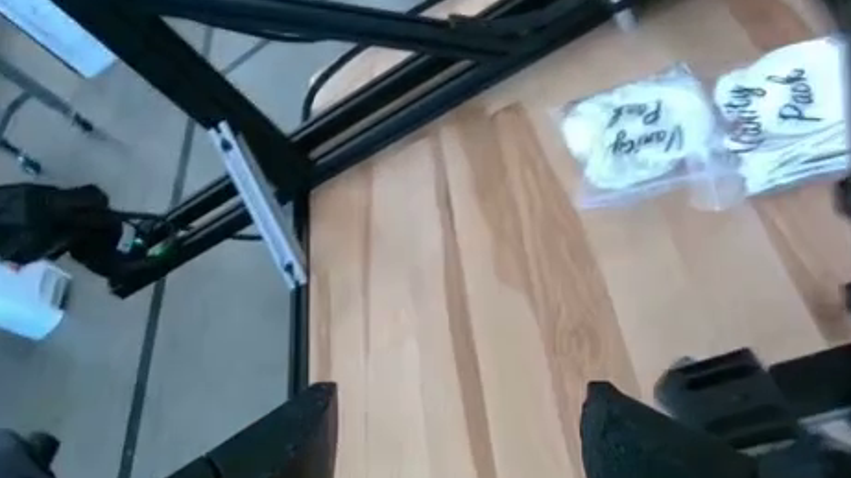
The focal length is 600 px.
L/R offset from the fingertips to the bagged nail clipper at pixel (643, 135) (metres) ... 0.14 right
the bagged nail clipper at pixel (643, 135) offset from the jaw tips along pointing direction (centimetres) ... 29
